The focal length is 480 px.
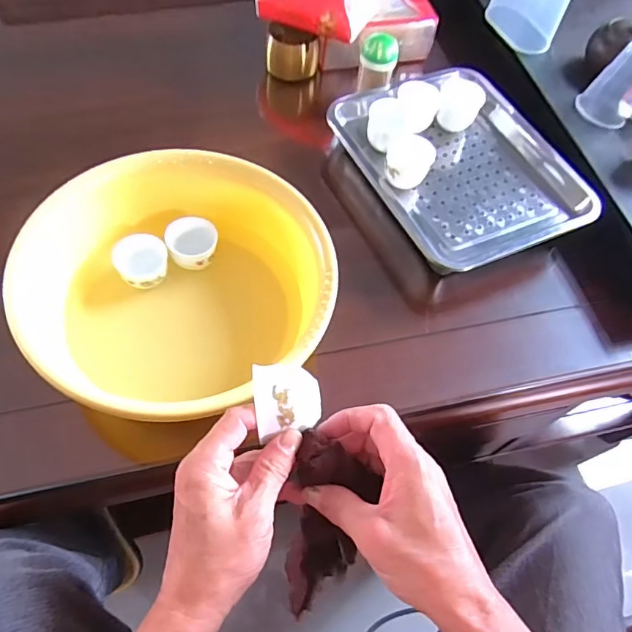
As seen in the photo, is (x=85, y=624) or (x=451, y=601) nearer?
(x=451, y=601)

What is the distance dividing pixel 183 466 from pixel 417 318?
37.8 centimetres

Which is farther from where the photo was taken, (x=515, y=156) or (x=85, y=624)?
(x=515, y=156)

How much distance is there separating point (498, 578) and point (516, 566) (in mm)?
22

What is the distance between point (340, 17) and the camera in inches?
27.90

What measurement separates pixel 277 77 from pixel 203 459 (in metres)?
0.659

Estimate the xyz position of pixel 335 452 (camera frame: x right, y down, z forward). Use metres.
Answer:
(0.012, 0.092, 0.309)

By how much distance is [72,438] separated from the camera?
0.603 metres

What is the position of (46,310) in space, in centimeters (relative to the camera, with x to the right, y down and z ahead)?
(-26.0, -0.3, 45.1)

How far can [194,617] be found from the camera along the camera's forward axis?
24.9cm

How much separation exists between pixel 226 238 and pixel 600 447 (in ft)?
3.117

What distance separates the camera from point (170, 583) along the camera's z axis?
0.856ft

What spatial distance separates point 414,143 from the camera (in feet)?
1.992

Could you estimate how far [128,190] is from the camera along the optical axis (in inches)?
20.72

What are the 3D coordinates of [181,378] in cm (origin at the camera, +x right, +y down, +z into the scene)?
(-14.0, 6.7, 48.2)

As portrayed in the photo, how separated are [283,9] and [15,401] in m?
0.630

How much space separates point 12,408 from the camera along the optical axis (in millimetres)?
554

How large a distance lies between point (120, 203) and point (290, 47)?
1.262ft

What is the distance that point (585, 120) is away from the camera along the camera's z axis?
2.311 feet

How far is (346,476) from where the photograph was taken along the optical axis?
0.308 m

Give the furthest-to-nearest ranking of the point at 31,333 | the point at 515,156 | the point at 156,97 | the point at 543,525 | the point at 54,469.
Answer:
the point at 156,97 → the point at 515,156 → the point at 54,469 → the point at 543,525 → the point at 31,333

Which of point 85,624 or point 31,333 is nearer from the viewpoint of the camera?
point 85,624

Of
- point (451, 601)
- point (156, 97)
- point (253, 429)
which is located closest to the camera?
point (451, 601)
